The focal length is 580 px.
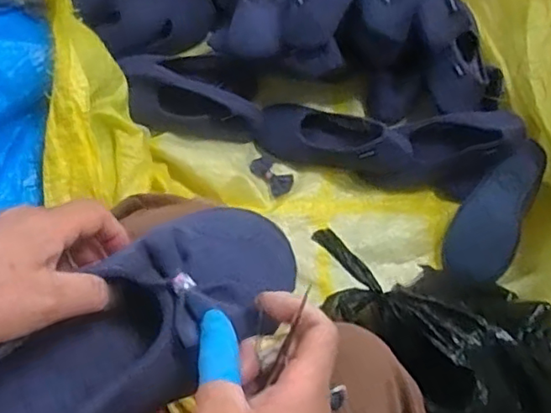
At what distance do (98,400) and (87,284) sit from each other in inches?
2.47

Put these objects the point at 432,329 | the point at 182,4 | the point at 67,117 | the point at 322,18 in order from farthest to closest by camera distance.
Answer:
the point at 182,4
the point at 322,18
the point at 67,117
the point at 432,329

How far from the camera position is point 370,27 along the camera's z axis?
2.867 feet

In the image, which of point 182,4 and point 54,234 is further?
point 182,4

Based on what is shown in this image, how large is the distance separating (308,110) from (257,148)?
0.347ft

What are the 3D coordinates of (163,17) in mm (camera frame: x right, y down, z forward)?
(-193, -326, 994)

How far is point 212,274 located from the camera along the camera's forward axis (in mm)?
335

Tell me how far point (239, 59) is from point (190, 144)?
165mm

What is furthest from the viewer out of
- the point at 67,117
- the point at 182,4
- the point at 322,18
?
the point at 182,4

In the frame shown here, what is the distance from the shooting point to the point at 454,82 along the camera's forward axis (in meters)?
0.90

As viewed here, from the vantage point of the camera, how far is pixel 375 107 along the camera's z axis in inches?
39.60

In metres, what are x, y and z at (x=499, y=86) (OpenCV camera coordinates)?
(0.377, -0.203, 0.988)

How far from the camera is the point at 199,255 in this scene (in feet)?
1.09

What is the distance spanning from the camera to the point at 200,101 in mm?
911

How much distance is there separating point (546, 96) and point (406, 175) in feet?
0.87

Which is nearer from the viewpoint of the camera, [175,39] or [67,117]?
[67,117]

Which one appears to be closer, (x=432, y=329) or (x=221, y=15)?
(x=432, y=329)

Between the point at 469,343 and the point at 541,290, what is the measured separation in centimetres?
35.8

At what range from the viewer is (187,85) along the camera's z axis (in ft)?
3.00

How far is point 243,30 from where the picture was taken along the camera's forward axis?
0.95 meters

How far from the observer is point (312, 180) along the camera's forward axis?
37.43 inches

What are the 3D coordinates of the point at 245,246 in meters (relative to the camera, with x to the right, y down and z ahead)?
(-0.018, 0.024, 0.353)

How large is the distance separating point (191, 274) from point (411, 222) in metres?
0.64
